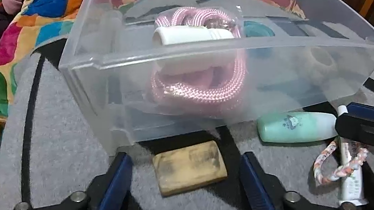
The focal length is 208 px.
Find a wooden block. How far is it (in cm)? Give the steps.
Location: (189, 172)
Opposite edges: (156, 176), (222, 159)
Size in pixels = √((222 − 156)² + (176 − 159)²) = 68 px
Actual size ≈ 3.9 cm
Depth = focal length × actual size ÷ size in pixels = 208 × 3.9 ÷ 68 = 11.9 cm
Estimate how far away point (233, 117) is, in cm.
13.6
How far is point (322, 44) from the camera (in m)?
0.094
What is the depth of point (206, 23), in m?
0.177
